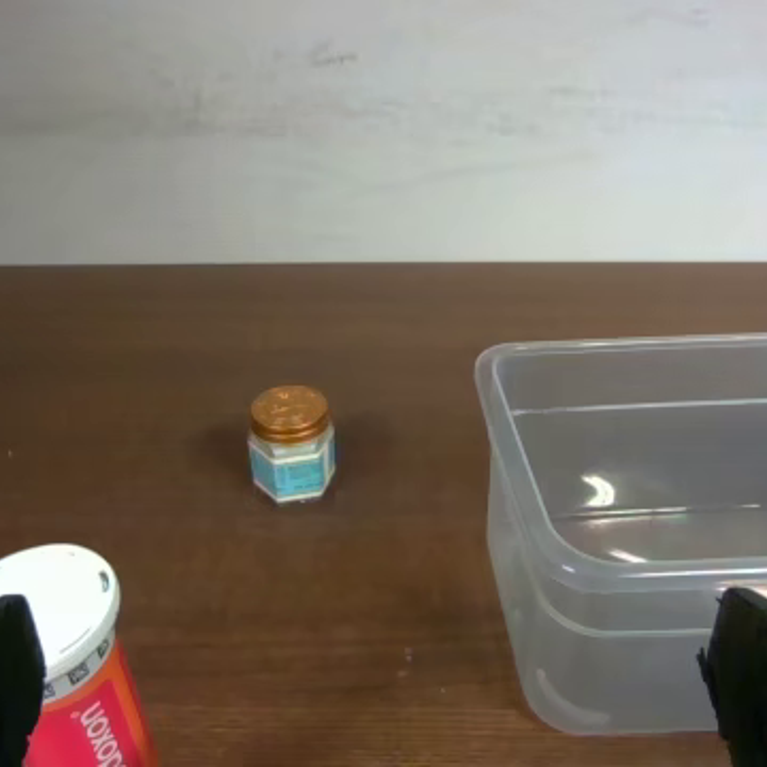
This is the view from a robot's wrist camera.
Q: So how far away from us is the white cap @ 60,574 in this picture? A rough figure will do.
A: Looks like 16 centimeters.
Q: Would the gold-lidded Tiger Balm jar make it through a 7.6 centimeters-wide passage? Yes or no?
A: yes
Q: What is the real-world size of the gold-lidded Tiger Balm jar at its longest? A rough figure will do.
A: Roughly 6 centimeters at its longest.
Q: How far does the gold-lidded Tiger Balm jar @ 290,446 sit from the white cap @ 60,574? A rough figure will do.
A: I get 18 centimeters.
